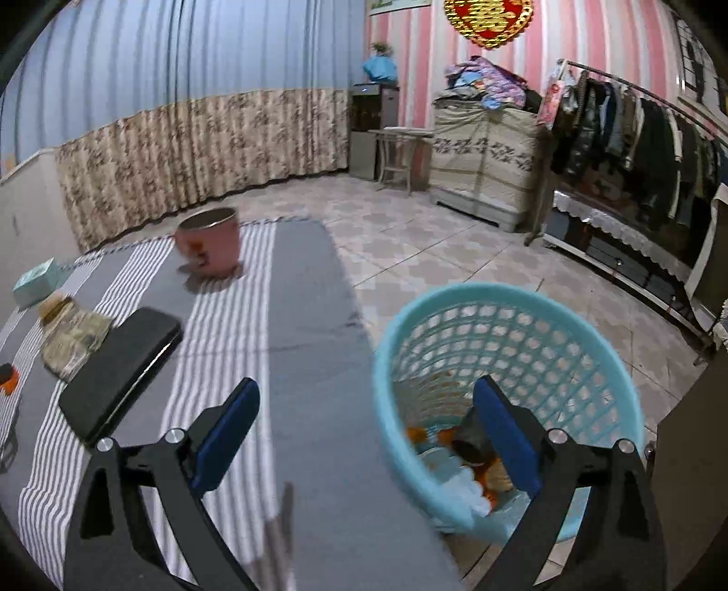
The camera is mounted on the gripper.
Distance from camera to the light blue lattice basket at pixel x=523, y=327: does it exceed 20 inches? Answer: no
Give an estimate of the distance between the spot at pixel x=232, y=351 and the light blue lattice basket at pixel x=523, y=327. Round it. Write numbers in words. Answer: twelve inches
the camera and the tiled floor at pixel x=455, y=245 more than 39 inches apart? Answer: yes
